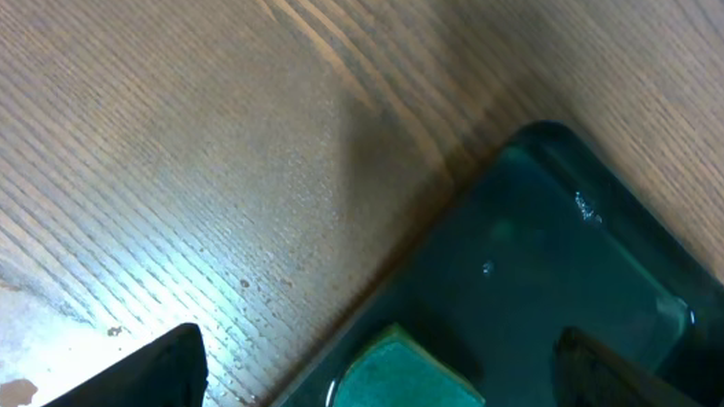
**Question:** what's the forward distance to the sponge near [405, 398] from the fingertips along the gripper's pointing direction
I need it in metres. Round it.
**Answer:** 0.09 m from the fingertips.

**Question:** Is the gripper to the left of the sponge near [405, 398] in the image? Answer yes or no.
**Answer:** Yes.

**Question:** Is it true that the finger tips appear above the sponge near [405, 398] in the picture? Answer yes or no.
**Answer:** Yes.

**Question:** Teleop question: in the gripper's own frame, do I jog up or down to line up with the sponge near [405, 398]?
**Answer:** It's down.

